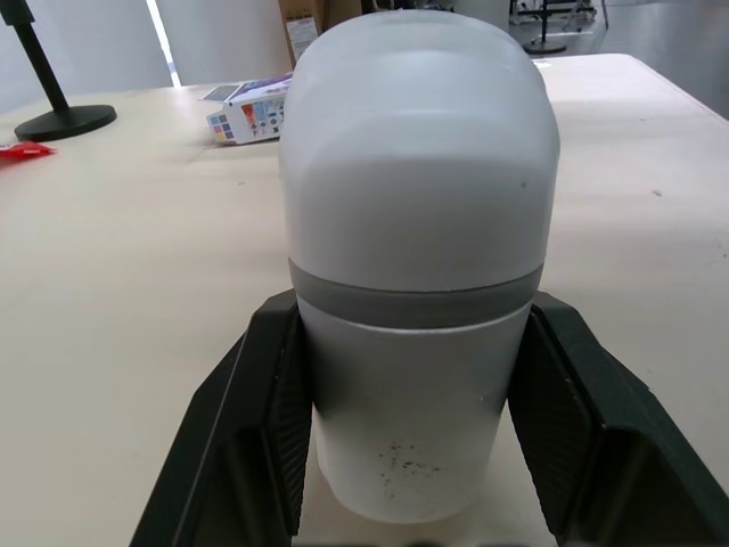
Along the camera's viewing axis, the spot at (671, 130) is 30 centimeters out.
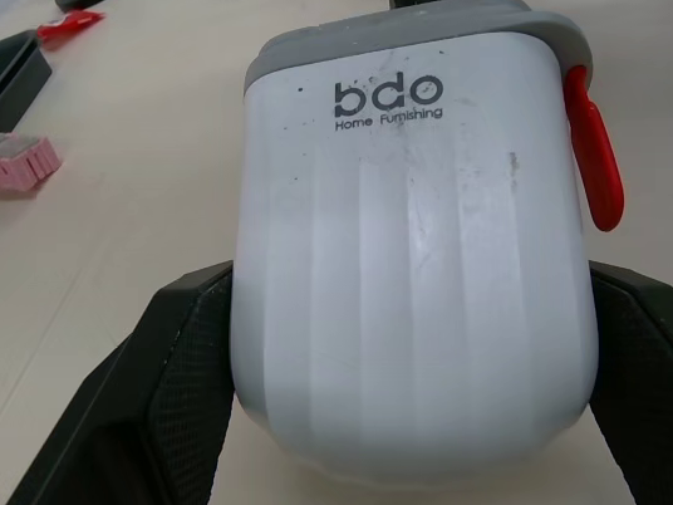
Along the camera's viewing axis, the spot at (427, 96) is 8 centimeters out.
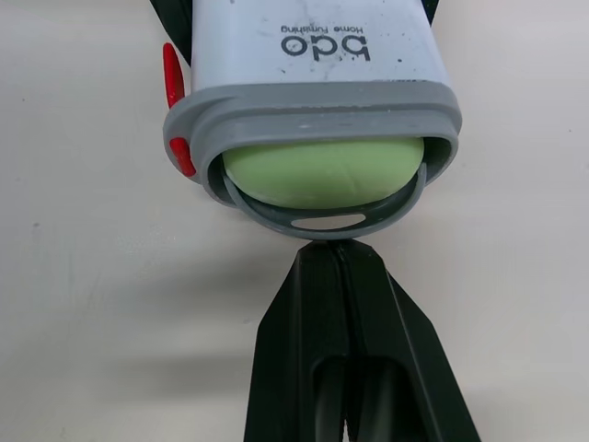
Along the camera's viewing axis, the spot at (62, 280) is 12 centimeters out.
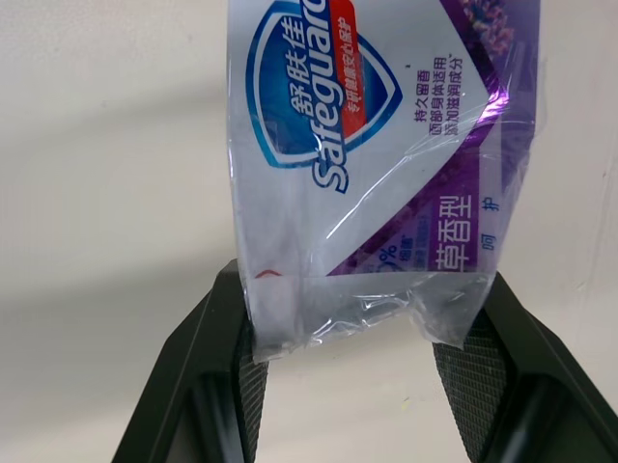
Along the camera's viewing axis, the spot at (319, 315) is 7 centimeters out.
